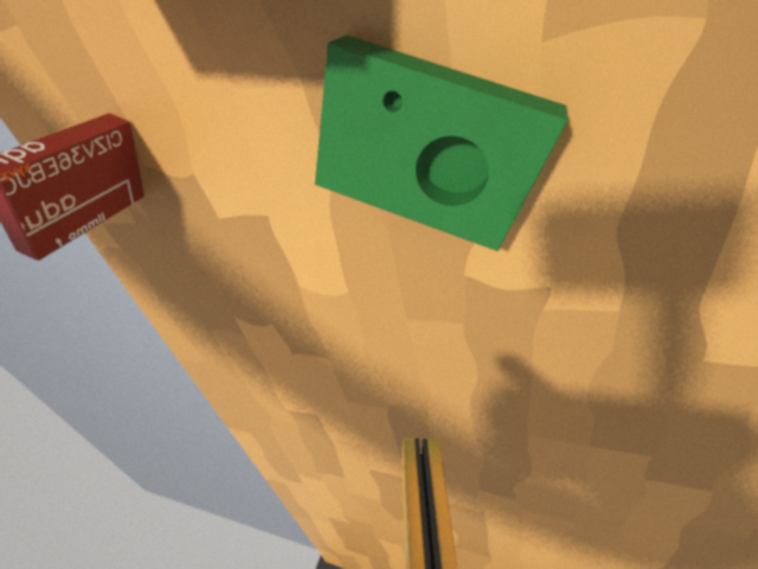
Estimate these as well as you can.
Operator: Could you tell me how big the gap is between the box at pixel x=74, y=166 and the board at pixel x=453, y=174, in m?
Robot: approx. 0.096 m
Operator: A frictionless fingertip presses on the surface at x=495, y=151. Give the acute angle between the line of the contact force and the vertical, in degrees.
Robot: approx. 0°
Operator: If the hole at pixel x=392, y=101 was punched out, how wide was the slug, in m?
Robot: approx. 0.006 m
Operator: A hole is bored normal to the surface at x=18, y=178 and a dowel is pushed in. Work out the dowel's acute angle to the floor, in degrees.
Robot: approx. 0°
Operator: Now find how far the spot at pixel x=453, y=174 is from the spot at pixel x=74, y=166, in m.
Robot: approx. 0.150 m
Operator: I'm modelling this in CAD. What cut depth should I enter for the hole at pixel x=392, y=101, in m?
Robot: approx. 0.006 m
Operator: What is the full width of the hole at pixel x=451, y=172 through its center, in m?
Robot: approx. 0.024 m
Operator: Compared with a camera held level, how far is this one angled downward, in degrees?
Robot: approx. 46°
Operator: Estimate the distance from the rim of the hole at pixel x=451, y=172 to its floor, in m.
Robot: approx. 0.010 m
